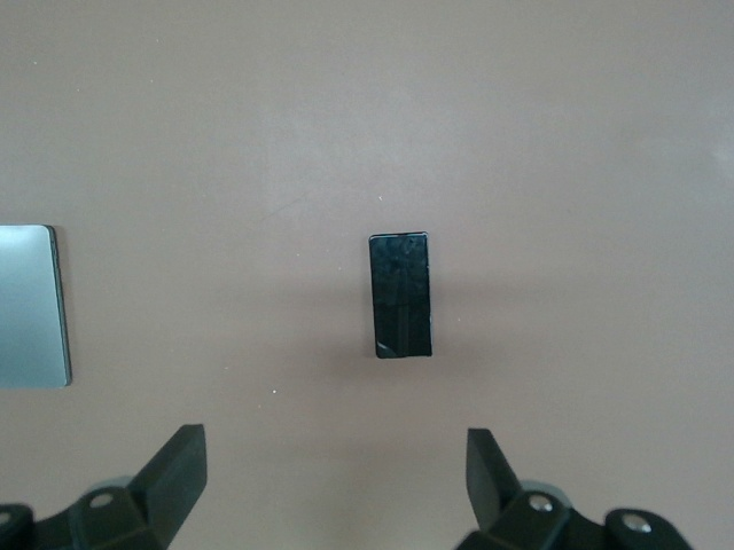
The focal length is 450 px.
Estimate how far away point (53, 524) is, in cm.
10.5
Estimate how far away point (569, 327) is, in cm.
56.2
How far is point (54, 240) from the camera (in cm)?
55.2
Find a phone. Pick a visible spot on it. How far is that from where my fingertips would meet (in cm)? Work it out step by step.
Where the fingertips would meet: pixel (340, 438), depth ≈ 16.4 cm
Phone: pixel (401, 296), depth ≈ 55.5 cm
Forward = object depth − fingertip depth = 55.5 − 16.4 = 39.1 cm
Right of the fingertips ≈ 5.1 cm
Down from the fingertips ≈ -3.6 cm
Straight-line distance = √(forward² + right² + down²) = √(39.1² + 5.1² + (-3.6)²) = 39.6 cm
